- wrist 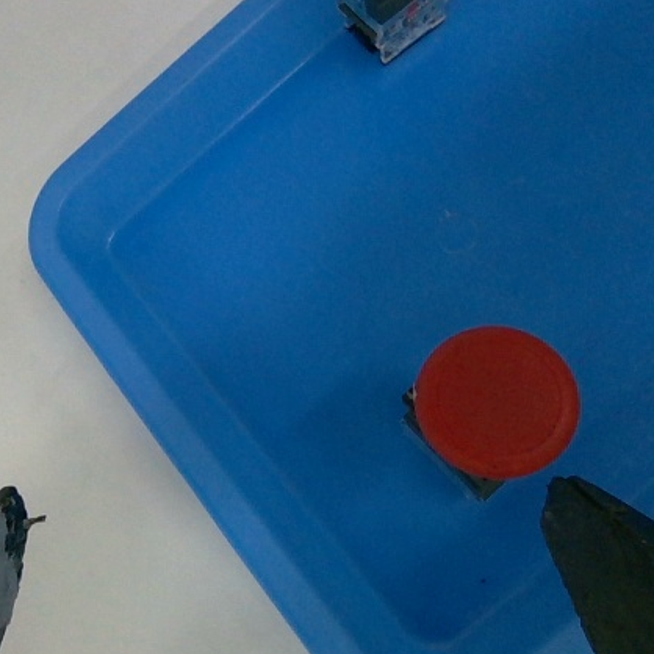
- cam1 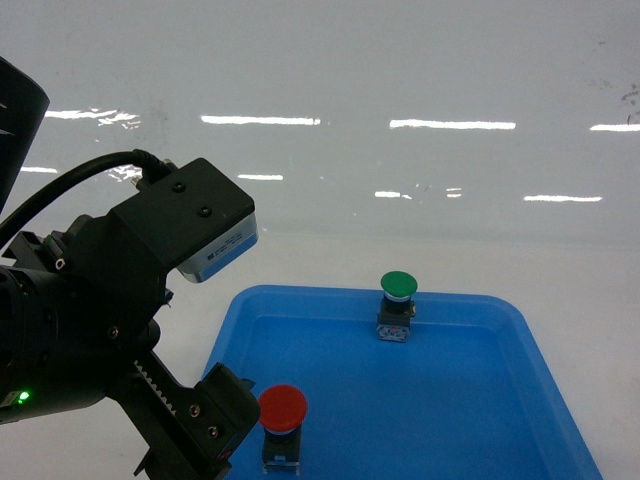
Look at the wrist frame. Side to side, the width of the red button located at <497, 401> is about 3.8 cm.
